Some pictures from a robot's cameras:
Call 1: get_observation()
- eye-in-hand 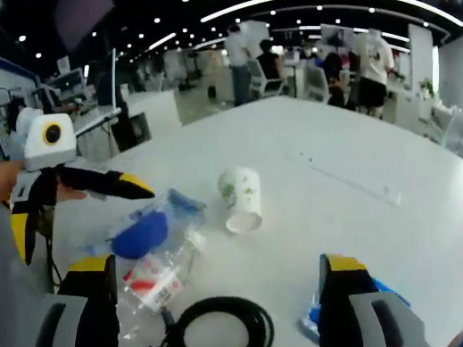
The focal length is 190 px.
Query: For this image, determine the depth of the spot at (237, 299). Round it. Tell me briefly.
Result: Its depth is about 0.18 meters.
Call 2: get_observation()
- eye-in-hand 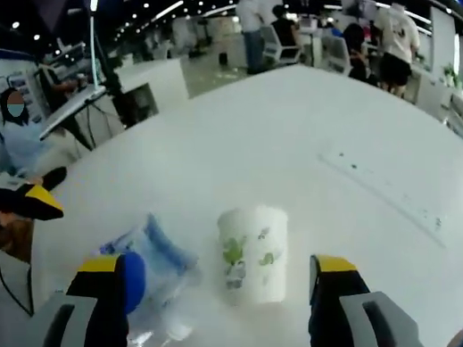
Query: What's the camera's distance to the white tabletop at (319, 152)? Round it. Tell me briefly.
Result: I'd estimate 0.31 meters.
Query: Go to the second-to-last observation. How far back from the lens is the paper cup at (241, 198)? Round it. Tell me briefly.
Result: Depth: 0.26 meters.
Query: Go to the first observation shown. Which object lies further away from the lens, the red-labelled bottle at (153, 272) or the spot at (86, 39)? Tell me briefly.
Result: The spot at (86, 39) is further.
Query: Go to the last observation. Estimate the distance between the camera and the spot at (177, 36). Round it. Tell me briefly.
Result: Somewhere near 3.86 meters.
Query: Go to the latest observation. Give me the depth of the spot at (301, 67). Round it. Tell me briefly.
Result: 0.77 meters or so.
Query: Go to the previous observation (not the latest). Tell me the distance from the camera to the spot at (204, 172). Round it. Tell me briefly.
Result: 0.43 meters or so.
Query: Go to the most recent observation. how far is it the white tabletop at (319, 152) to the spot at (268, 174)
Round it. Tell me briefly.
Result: Straight line: 0.11 meters.
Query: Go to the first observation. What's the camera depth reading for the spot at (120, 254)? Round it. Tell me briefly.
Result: 0.23 meters, roughly.
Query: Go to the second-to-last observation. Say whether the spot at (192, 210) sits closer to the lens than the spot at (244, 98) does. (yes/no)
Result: yes
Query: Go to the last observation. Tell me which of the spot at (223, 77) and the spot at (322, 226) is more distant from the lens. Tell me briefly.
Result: The spot at (223, 77) lies farther out.
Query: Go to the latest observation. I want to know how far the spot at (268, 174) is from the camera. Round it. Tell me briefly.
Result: Maybe 0.29 meters.
